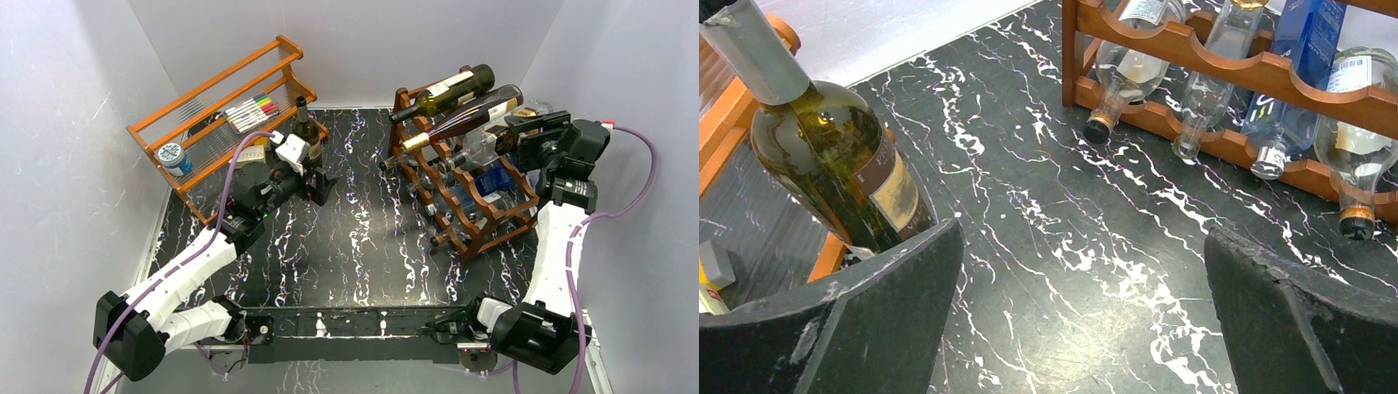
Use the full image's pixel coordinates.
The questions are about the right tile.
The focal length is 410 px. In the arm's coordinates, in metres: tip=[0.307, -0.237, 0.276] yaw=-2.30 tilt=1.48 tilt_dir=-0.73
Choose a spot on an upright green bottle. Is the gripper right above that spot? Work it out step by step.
Upright green bottle: pixel (836, 160)
Where the gripper would land: (1065, 368)
Gap right in the picture ≈ -0.152 m
Gap up in the picture ≈ 0.086 m
Picture right, in the arm's axes = (cos(yaw), sin(yaw)) = (cos(-2.30), sin(-2.30)) = (-0.666, -0.746)
Picture up, in the arm's axes = (-sin(yaw), cos(yaw)) = (0.746, -0.666)
Move = gap right × picture right + gap up × picture up = -0.152 × (-0.666, -0.746) + 0.086 × (0.746, -0.666) = (0.165, 0.056) m
Goal = tip + move = (0.307, -0.237) + (0.165, 0.056) = (0.472, -0.181) m
Length of the move = √(0.165² + 0.056²) = 0.174 m
Lined up (within 0.02 m)? 0.174 ≥ 0.02, so no
